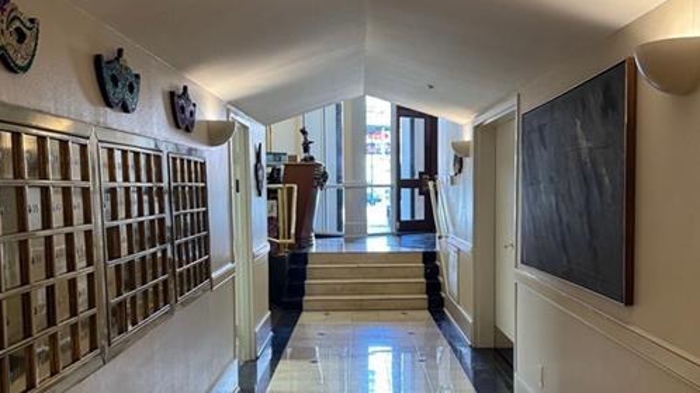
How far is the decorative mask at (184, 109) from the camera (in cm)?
397.1
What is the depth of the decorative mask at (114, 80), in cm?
282.0
